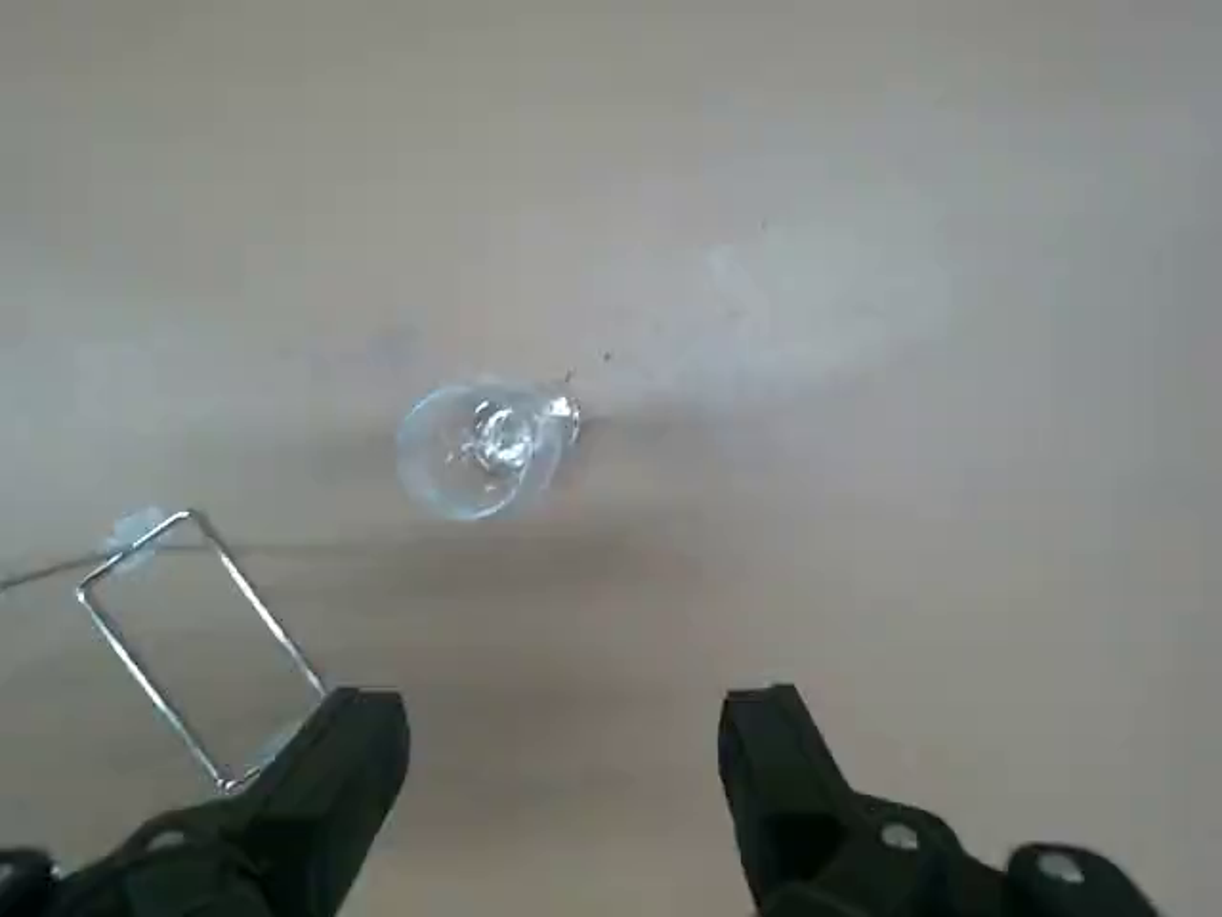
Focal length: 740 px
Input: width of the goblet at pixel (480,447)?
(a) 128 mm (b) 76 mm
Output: (a) 128 mm
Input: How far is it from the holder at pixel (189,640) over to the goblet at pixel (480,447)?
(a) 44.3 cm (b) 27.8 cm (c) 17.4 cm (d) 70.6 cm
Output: (b) 27.8 cm
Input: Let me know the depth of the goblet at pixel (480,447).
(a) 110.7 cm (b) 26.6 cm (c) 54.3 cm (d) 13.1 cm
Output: (c) 54.3 cm
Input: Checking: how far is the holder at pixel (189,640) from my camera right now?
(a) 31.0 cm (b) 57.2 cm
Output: (b) 57.2 cm
